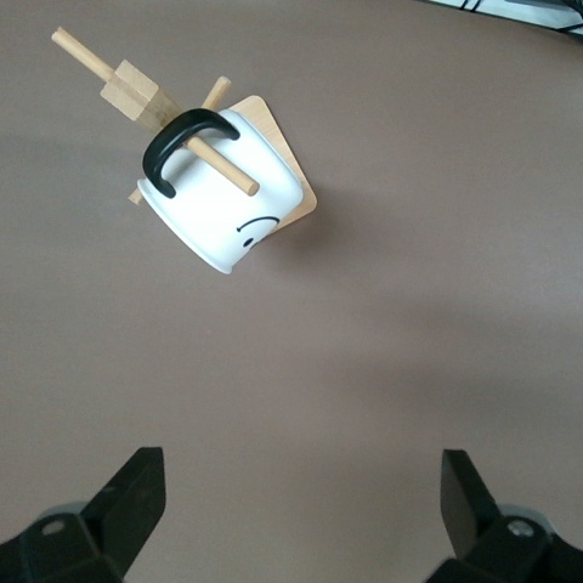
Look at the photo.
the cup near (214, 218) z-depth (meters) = 0.316
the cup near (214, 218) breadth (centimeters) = 9.6
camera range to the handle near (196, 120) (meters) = 0.285
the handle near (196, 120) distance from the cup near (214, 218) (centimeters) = 6.3
